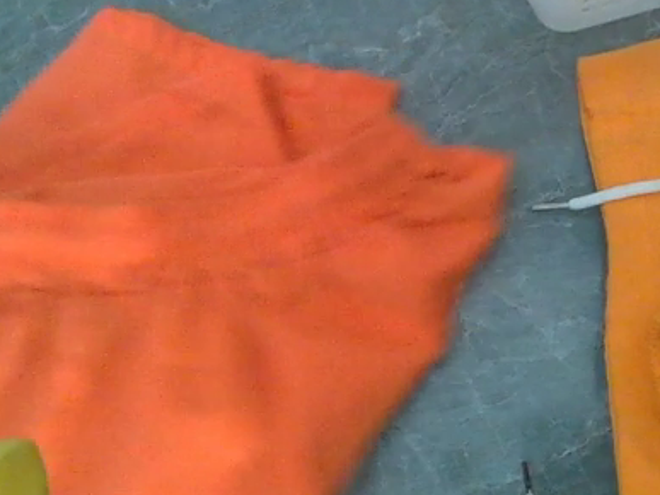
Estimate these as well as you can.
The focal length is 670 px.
How far does the spot at column 152, row 251 lie from the point of view of this shot?
I'd estimate 0.331 m.
Depth of the spot at column 99, row 250 from the viewer?
It's about 0.333 m away.
Does the camera see the spot at column 599, row 168 from a shorter distance than the spot at column 618, row 463?
no
What depth does the camera see the spot at column 648, row 243 at?
0.267 m, roughly.
How far away from the viewer does the spot at column 335, row 412 sit?
That's 0.294 m.
